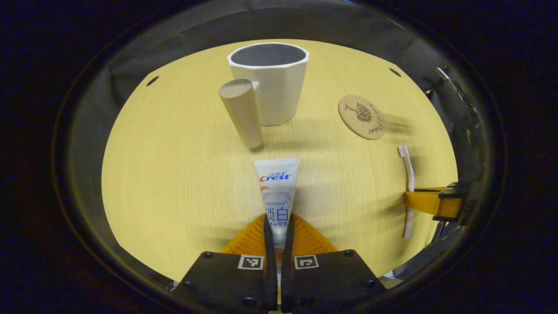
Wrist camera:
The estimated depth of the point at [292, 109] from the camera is 17.1 cm.
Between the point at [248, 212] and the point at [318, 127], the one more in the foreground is the point at [248, 212].
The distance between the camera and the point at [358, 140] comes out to 18.7 cm.
